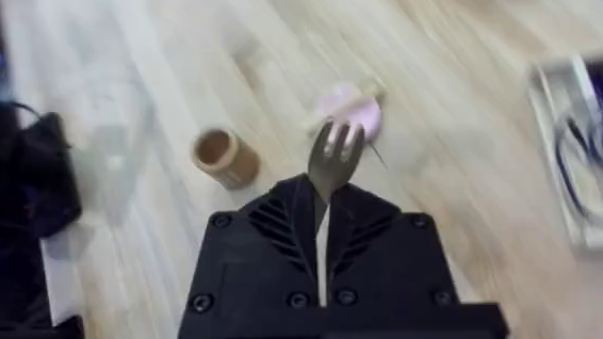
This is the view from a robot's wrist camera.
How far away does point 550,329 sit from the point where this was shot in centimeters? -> 34.5 centimeters
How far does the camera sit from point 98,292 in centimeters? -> 49.3 centimeters
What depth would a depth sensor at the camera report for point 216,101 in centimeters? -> 54.3 centimeters
